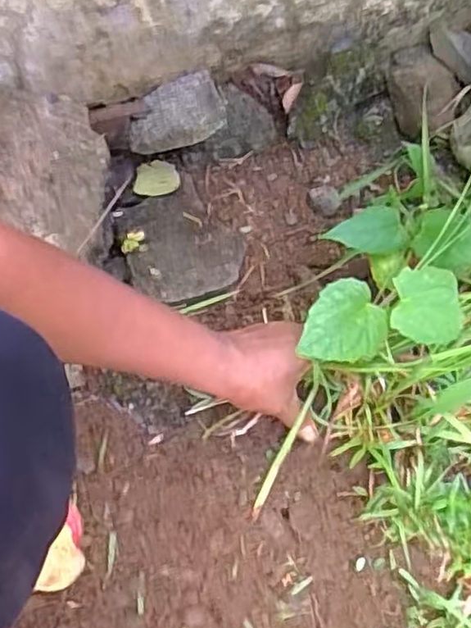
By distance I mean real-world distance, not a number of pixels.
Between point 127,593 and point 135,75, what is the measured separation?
19.72 inches

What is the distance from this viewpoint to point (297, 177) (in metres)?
0.690

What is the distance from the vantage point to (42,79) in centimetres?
63.2

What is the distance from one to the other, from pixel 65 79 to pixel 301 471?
0.449 m

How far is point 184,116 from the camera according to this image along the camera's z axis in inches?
24.36

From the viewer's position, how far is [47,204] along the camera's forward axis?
59.0 cm

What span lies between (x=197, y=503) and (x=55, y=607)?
141 millimetres

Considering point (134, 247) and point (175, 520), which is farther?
point (134, 247)

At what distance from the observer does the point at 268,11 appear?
646 millimetres

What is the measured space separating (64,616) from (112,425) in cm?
16.1

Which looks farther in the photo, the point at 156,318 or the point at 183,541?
the point at 183,541

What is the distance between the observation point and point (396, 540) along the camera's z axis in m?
0.562

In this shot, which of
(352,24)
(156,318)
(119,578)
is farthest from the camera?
(352,24)

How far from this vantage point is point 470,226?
0.543m

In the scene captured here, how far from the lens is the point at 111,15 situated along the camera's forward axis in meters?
0.595

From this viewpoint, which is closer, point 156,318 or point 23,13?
point 156,318

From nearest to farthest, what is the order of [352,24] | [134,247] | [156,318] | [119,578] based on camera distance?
[156,318]
[119,578]
[134,247]
[352,24]

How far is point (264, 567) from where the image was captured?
0.559 m

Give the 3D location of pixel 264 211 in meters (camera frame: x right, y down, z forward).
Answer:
(0.030, -0.108, 0.677)

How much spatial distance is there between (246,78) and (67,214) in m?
0.269

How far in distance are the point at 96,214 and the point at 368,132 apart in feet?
1.029

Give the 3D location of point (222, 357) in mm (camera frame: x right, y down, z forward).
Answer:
(-10, 32, 483)

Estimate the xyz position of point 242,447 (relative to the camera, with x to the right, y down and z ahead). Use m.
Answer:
(0.007, 0.121, 0.596)
